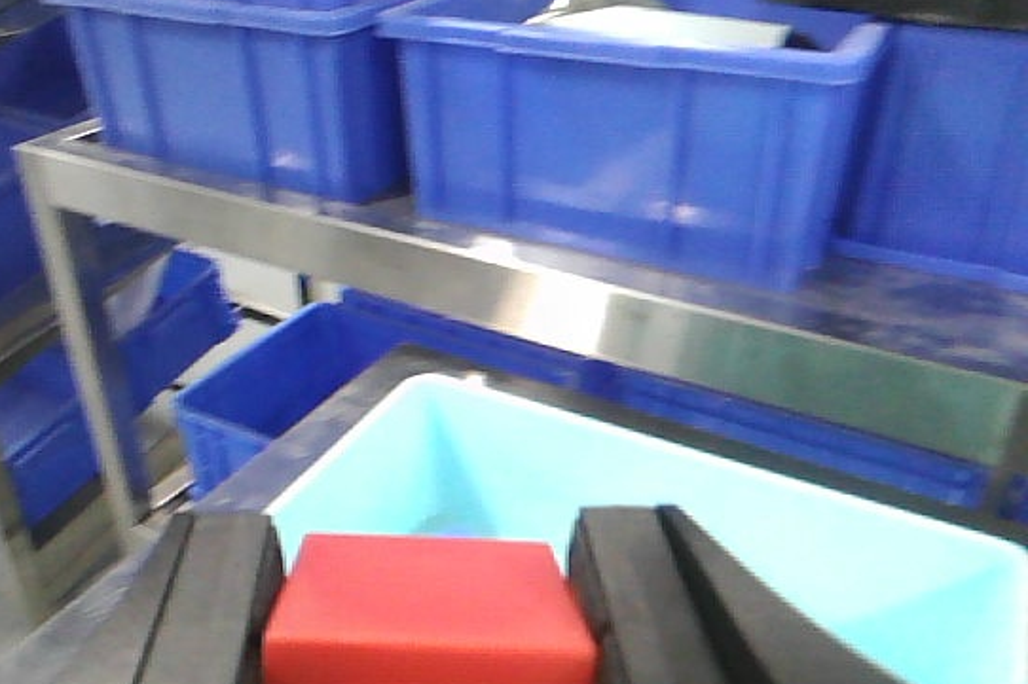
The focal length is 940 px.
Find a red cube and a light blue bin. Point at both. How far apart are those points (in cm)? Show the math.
Red cube: pixel (431, 660), depth ≈ 9.4 cm
Light blue bin: pixel (452, 457), depth ≈ 52.2 cm
Difference in the image plane ≈ 4.6 cm
Depth difference = 52.2 - 9.4 = 42.8 cm
Straight-line distance = √(difference in the image plane² + depth difference²) = √(4.6² + 42.8²) = 43.0 cm
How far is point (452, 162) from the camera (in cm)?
72.7
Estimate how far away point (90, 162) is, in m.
0.932
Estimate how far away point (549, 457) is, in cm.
49.6
